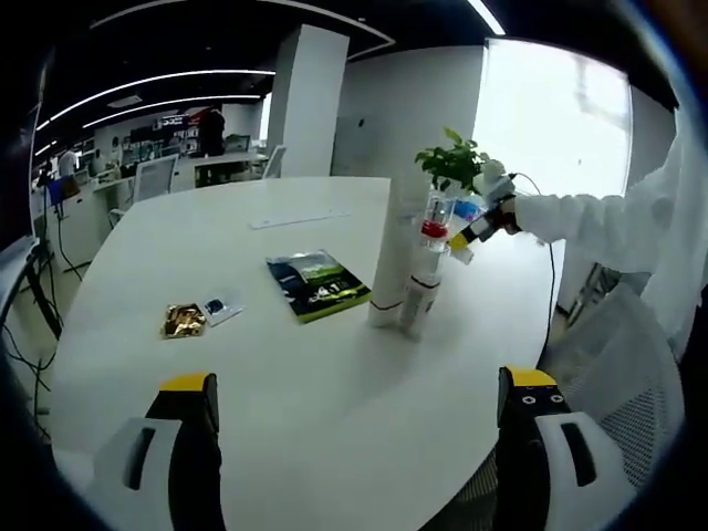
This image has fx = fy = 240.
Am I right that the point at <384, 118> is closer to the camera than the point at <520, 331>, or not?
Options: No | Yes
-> No
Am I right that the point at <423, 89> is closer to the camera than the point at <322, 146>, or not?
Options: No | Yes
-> Yes
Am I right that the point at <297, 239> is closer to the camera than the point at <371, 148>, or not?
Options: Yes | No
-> Yes
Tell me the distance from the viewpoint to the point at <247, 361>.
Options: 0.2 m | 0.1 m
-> 0.2 m
